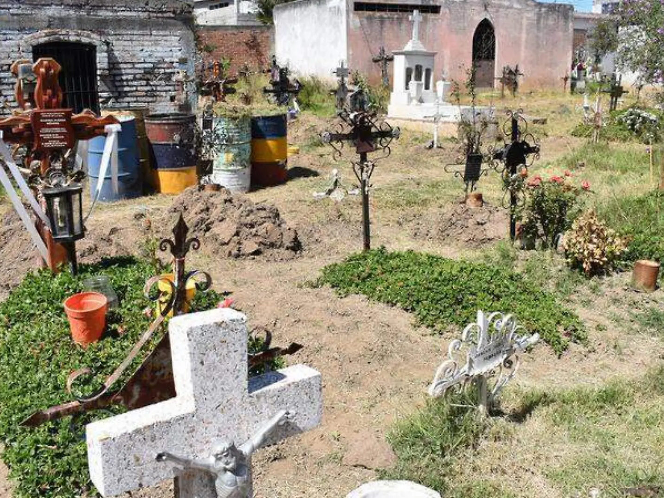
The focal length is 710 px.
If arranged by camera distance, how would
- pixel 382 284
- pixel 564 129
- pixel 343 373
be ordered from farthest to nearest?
pixel 564 129
pixel 382 284
pixel 343 373

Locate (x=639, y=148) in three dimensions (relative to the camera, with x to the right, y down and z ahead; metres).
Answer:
(6.20, -2.04, 14.31)

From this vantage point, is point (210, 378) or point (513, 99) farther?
point (513, 99)

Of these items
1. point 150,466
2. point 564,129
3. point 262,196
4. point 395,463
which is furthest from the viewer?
point 564,129

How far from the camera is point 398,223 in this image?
9182 mm

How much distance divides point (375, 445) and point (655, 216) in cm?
516

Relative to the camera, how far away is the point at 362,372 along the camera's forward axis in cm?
484

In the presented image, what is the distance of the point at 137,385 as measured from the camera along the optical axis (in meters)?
2.81

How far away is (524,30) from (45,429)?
2674 cm

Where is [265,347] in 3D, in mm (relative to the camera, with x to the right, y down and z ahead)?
(-258, 379, 2765)

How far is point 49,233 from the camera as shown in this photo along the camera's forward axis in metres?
5.94

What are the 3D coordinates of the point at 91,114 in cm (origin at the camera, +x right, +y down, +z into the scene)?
(-204, -114, 609)

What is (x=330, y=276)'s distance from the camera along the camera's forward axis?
21.7 feet

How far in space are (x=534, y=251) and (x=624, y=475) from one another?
4235 millimetres

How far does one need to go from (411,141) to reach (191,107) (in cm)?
516

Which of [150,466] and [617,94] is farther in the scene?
[617,94]

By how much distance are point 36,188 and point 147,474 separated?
4565 millimetres

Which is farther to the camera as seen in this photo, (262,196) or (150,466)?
(262,196)

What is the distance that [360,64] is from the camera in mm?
22987

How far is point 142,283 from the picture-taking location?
218 inches

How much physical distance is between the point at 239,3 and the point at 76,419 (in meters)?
35.8

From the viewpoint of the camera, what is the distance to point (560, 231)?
7583 millimetres

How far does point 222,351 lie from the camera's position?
2162 mm
